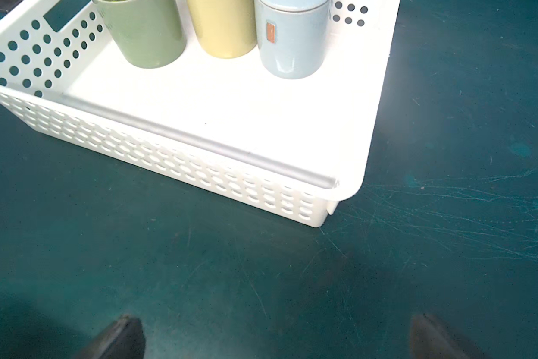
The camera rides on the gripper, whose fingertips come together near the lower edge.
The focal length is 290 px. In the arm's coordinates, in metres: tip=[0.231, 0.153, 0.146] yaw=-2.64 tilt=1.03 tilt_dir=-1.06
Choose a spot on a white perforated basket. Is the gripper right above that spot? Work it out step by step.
White perforated basket: pixel (198, 168)
Where the gripper would land: (276, 356)
Offset right in the image: about -0.063 m
Offset up in the image: about 0.121 m
Image right, in the arm's axes = (cos(yaw), sin(yaw)) = (cos(-2.64), sin(-2.64)) = (-0.877, -0.481)
Image up, in the arm's axes = (-sin(yaw), cos(yaw)) = (0.481, -0.877)
Move = offset right * image right + offset up * image up = -0.063 * (-0.877, -0.481) + 0.121 * (0.481, -0.877) = (0.113, -0.076) m
Goal = tip + move = (0.231, 0.153) + (0.113, -0.076) = (0.344, 0.077) m
Length of the move = sqrt(0.113^2 + (-0.076)^2) = 0.136 m
Lined up (within 0.02 m)? 0.136 >= 0.02, so no
